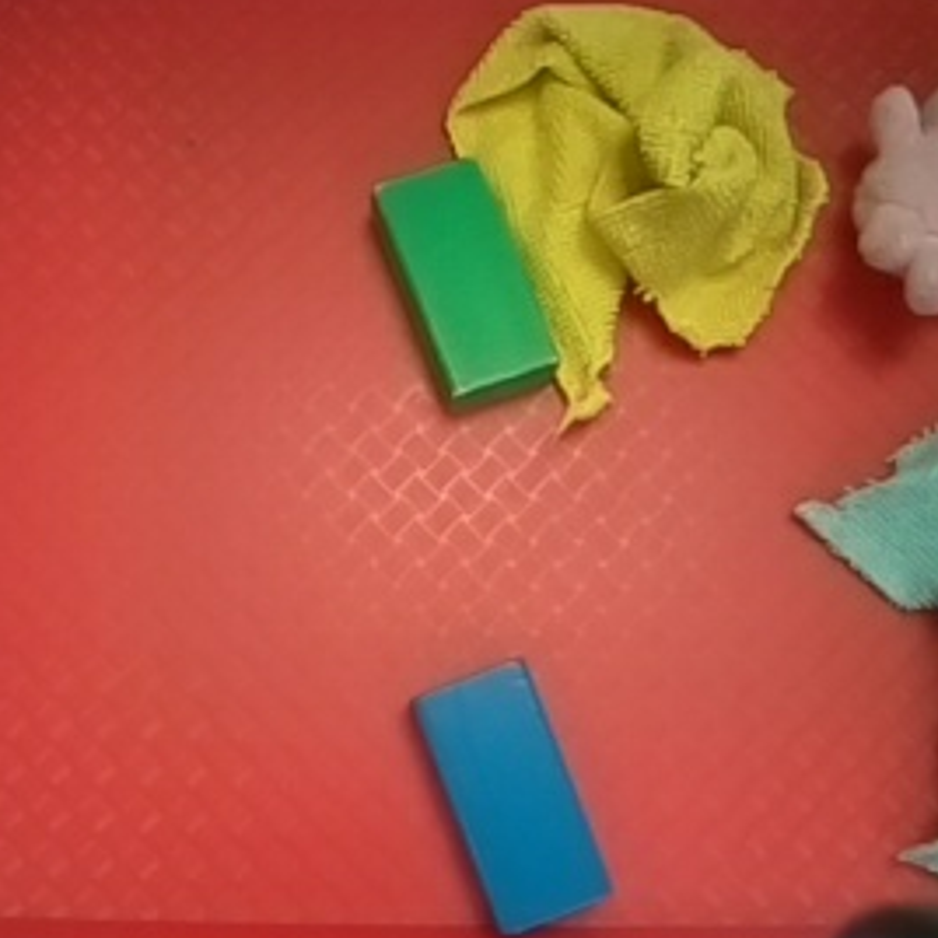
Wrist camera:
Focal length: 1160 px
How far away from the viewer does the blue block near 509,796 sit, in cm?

I'd say 27.2 cm.

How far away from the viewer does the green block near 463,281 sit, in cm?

I'd say 28.7 cm.

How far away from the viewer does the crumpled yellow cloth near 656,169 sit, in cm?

I'd say 27.9 cm.

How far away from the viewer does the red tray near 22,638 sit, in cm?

I'd say 28.4 cm.

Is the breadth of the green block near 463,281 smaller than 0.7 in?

No.

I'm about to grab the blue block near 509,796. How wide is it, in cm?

Approximately 3.0 cm.

